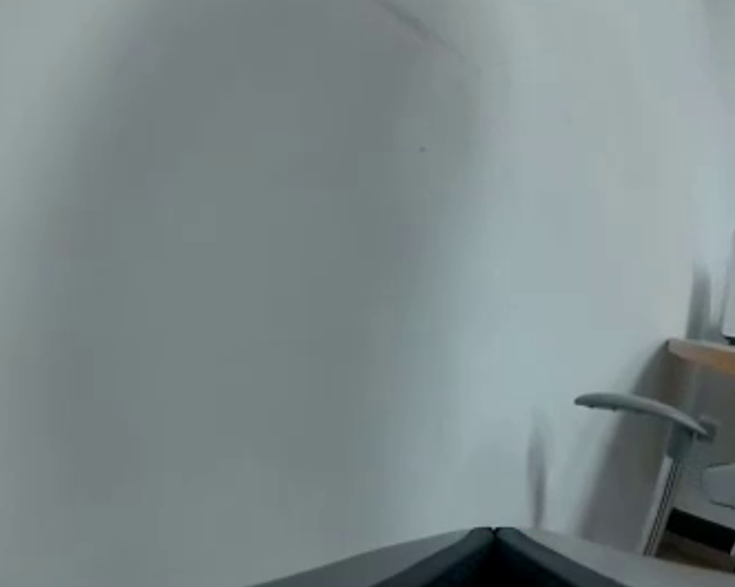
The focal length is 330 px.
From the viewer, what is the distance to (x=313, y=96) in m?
0.187

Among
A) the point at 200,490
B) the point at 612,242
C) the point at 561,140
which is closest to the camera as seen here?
the point at 200,490

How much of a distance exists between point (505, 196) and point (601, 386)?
0.956ft

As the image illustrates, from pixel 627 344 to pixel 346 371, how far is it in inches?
16.70

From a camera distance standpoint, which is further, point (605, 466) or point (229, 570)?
point (605, 466)

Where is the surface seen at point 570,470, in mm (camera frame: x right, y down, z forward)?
(242, 220, 322)

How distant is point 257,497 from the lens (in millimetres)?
176

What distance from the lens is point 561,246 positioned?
0.289 meters

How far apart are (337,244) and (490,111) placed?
0.158 m

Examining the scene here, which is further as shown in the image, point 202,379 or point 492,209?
point 492,209

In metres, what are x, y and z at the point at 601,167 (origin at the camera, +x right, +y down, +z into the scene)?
(0.246, -0.159, 0.315)

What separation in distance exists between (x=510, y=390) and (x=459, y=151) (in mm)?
200

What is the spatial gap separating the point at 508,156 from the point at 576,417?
0.303 metres

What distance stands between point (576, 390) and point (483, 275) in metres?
0.206

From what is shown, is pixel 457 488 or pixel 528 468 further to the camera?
pixel 528 468

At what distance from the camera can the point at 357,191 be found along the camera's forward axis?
20.1 cm

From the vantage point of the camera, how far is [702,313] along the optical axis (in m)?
0.597

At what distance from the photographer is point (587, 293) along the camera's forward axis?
31.7 centimetres

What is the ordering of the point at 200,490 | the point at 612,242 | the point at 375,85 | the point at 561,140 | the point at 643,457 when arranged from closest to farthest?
the point at 200,490 → the point at 375,85 → the point at 561,140 → the point at 612,242 → the point at 643,457

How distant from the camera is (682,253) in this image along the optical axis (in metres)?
0.484

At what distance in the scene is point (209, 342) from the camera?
0.170 meters

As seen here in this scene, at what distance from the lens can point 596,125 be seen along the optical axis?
12.15 inches

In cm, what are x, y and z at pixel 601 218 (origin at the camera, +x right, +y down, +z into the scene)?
(25.5, -10.1, 32.2)
